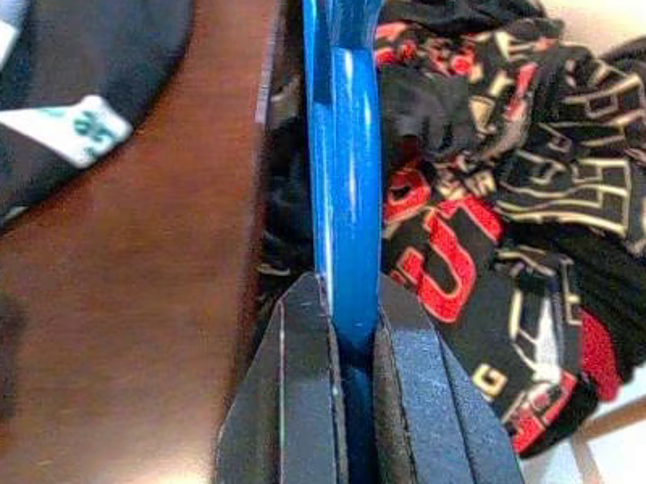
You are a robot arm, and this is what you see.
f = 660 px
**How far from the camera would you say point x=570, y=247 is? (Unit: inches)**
19.9 in.

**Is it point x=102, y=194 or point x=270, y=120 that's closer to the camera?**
Point x=102, y=194.

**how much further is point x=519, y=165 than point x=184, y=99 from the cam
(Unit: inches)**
10.6 in.

